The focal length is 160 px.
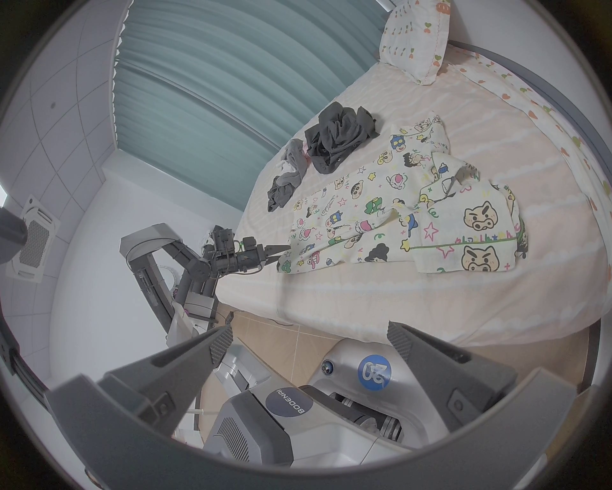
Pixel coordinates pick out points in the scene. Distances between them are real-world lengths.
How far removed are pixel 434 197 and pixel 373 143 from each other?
307mm

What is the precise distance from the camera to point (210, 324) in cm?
243.8

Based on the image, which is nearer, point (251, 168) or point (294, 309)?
point (294, 309)

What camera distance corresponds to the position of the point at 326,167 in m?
0.553

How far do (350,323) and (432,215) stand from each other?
0.245 m

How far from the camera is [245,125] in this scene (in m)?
1.487

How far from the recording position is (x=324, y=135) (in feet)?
1.732

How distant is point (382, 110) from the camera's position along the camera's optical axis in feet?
1.494

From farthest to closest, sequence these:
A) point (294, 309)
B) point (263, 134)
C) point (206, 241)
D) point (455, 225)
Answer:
1. point (206, 241)
2. point (263, 134)
3. point (294, 309)
4. point (455, 225)

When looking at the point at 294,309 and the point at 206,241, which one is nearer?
the point at 294,309

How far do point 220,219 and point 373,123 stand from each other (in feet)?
9.387

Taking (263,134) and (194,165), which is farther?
(194,165)

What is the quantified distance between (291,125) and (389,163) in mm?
1541

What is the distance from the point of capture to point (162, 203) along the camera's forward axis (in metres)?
2.092

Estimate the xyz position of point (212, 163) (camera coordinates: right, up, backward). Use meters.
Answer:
(-1.306, 1.138, -1.968)

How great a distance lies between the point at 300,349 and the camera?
3.220 ft

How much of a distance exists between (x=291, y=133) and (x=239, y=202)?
1.577 m

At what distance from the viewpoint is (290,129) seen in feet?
4.895

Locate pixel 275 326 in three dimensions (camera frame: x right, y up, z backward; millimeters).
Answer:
(-256, -682, -1288)

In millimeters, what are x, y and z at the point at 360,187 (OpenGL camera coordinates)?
(144, 153, -411)

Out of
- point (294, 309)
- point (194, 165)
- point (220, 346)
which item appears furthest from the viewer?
point (194, 165)

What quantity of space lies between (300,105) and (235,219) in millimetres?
2191

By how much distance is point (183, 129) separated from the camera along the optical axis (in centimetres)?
146.6
